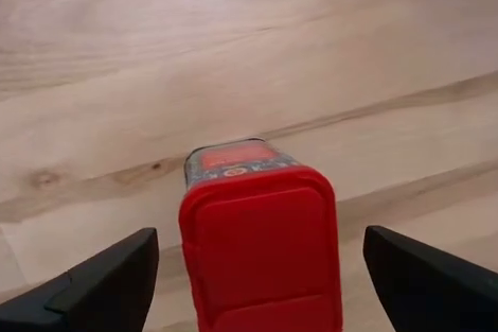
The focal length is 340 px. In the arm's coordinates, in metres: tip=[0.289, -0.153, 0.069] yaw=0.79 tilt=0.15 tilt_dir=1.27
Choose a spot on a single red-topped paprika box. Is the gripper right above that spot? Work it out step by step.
Single red-topped paprika box: at (256, 259)
Going straight down, the gripper lands at: (256, 243)
Gap right in the image ~ -0.001 m
Gap up in the image ~ -0.002 m
Image right, in the arm's axes = (cos(yaw), sin(yaw)) = (cos(0.79), sin(0.79)) = (0.704, 0.710)
Image up, in the arm's axes = (-sin(yaw), cos(yaw)) = (-0.710, 0.704)
Move = gap right * image right + gap up * image up = -0.001 * (0.704, 0.710) + (-0.002) * (-0.710, 0.704) = (0.001, -0.002) m
Goal = tip + move = (0.289, -0.153) + (0.001, -0.002) = (0.290, -0.155) m
Length of the move = sqrt(0.001**2 + (-0.002)**2) = 0.002 m
Lined up (within 0.02 m)? 0.002 < 0.02, so yes
